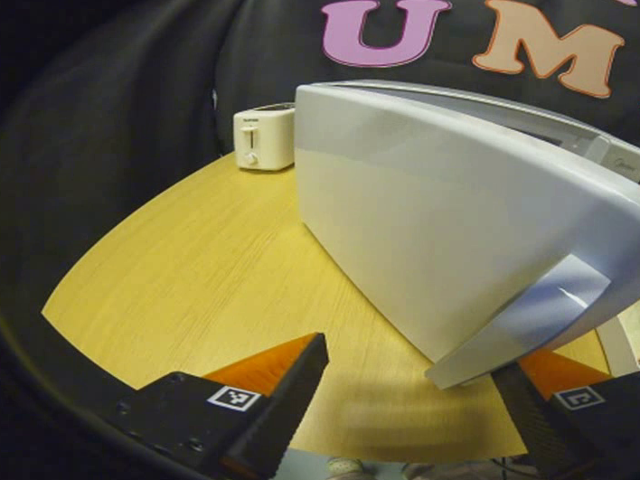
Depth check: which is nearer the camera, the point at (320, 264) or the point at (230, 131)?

The point at (320, 264)

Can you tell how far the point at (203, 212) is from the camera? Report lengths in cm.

About 45.7 cm

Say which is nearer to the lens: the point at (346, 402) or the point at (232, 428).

The point at (232, 428)

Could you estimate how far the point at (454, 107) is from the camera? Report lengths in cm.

About 23.6 cm

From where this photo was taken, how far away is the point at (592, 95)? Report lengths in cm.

About 34.3 cm

